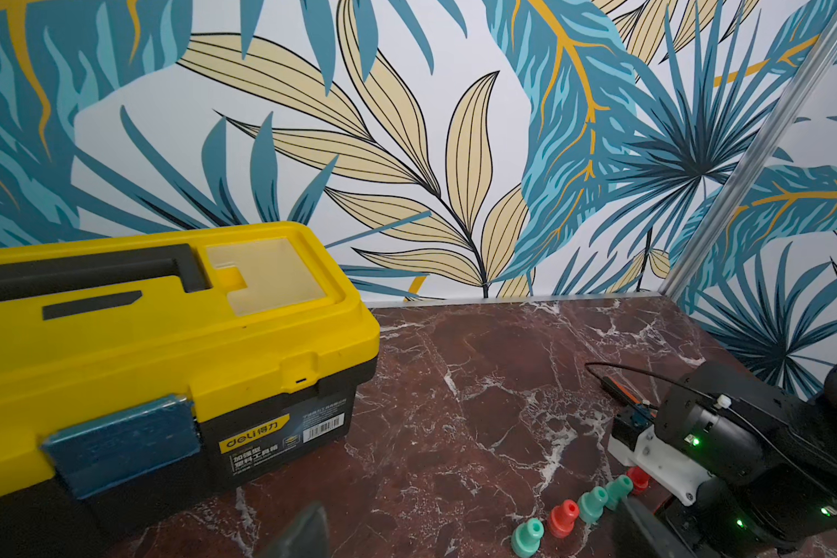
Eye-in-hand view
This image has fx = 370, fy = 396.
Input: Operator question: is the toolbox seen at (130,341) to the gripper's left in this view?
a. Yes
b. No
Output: a. Yes
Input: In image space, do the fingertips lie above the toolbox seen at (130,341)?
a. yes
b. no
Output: b. no
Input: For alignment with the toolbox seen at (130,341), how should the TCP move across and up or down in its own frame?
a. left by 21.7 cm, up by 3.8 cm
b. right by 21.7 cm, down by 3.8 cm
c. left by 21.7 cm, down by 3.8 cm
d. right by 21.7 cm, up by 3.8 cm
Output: c. left by 21.7 cm, down by 3.8 cm
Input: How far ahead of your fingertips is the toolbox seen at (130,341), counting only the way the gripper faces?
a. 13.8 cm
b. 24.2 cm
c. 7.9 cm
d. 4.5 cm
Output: a. 13.8 cm
